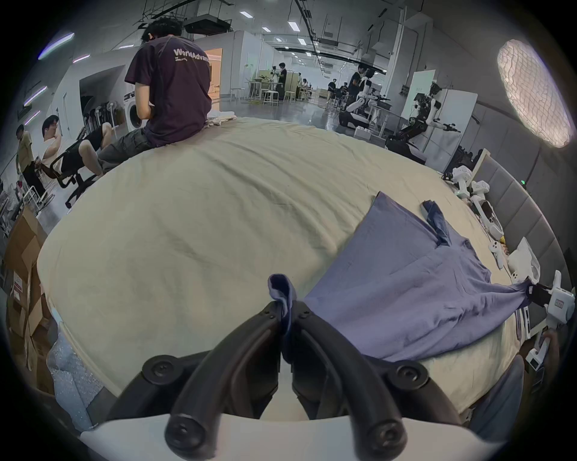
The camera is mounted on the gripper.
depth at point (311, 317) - 8 cm.
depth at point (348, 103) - 311 cm.
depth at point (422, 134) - 247 cm.
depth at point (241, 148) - 49 cm.
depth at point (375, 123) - 317 cm.
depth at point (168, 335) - 15 cm.
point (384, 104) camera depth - 261 cm.
